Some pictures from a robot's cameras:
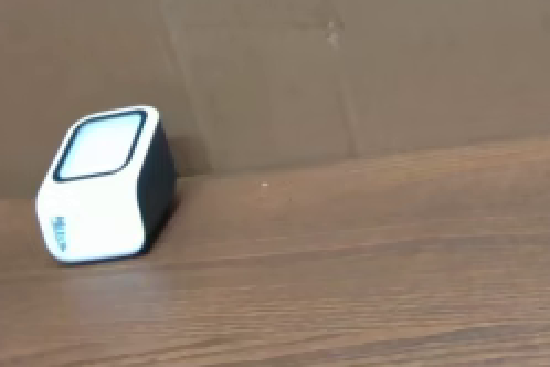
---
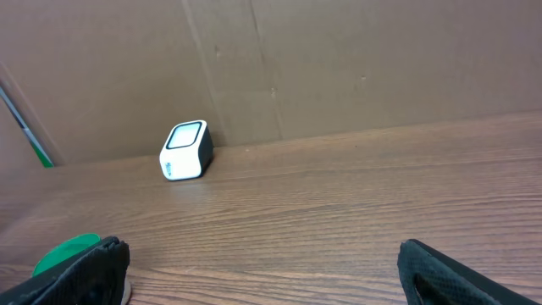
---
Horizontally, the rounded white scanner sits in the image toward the left.
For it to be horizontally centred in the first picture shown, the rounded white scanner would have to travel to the right.
